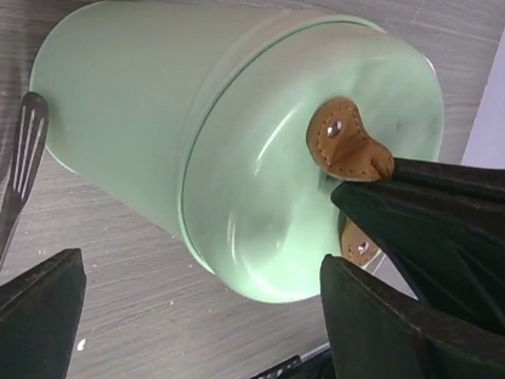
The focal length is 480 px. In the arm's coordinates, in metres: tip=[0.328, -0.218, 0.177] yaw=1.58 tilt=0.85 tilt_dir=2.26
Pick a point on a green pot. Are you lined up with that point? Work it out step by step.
Green pot: at (185, 106)
Spot straight below the gripper: (12, 152)
Gap right in the image: about 0.014 m
Gap up in the image: about 0.043 m
Image right, in the arm's axes = (cos(yaw), sin(yaw)) = (cos(1.58), sin(1.58)) = (-0.009, 1.000)
Image up, in the arm's axes = (-sin(yaw), cos(yaw)) = (-1.000, -0.009)
Move = gap right * image right + gap up * image up = 0.014 * (-0.009, 1.000) + 0.043 * (-1.000, -0.009) = (-0.043, 0.014) m
Target = tip + move = (0.328, -0.218) + (-0.043, 0.014) = (0.285, -0.204) m
Length of the move = sqrt((-0.043)^2 + 0.014^2) = 0.045 m
Lined up (within 0.02 m)? 0.045 >= 0.02, so no
